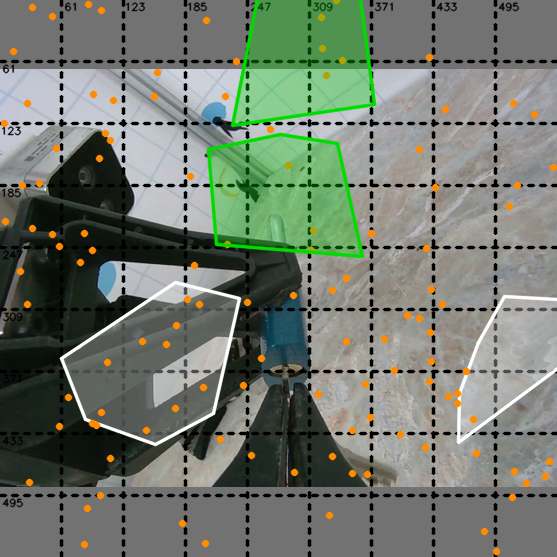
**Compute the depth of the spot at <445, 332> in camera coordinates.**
24.7cm

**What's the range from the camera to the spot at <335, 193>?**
47.8cm

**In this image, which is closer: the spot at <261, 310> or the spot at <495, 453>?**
The spot at <261, 310>

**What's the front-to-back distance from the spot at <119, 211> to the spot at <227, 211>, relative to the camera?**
59.6cm

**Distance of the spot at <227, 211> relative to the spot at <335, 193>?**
34.4cm

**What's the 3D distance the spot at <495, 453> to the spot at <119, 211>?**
23.8cm

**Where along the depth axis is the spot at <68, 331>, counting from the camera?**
8.2cm

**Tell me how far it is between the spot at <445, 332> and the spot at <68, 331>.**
23.9cm

